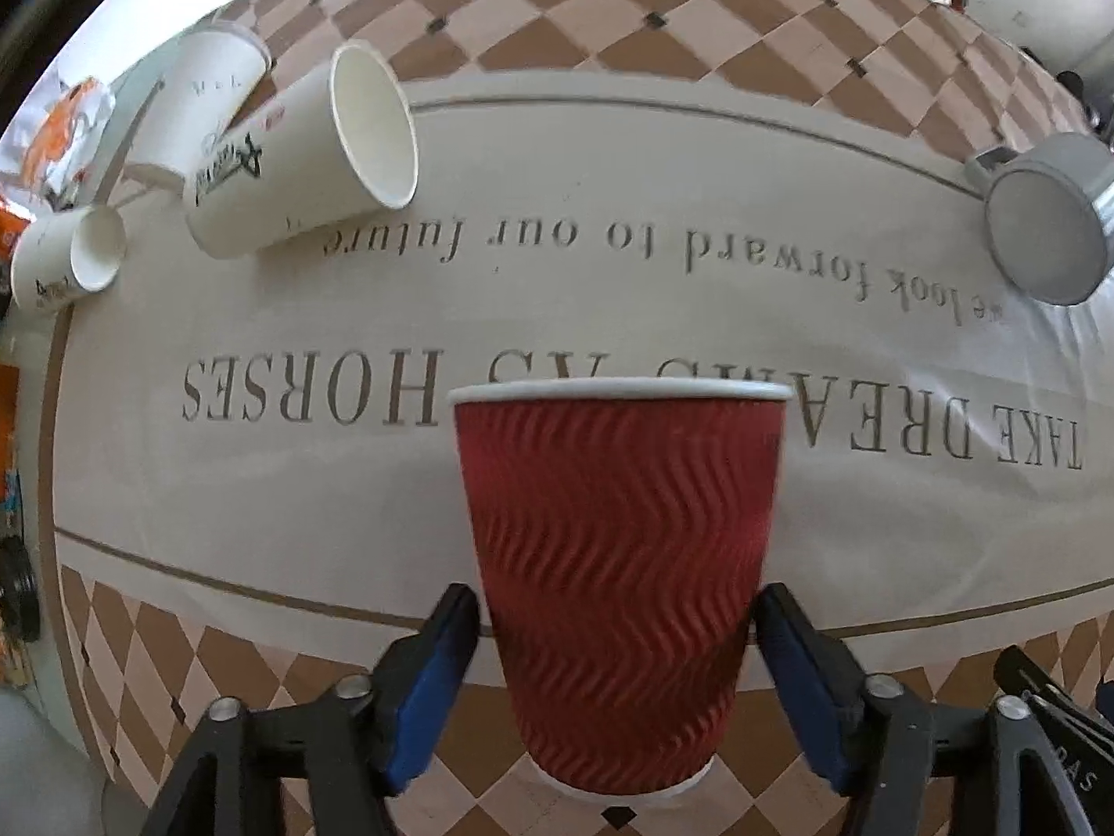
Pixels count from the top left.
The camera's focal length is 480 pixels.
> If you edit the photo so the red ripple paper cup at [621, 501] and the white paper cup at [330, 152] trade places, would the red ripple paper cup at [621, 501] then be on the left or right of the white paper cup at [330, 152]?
left
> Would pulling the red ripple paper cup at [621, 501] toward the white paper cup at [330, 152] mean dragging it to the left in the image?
yes
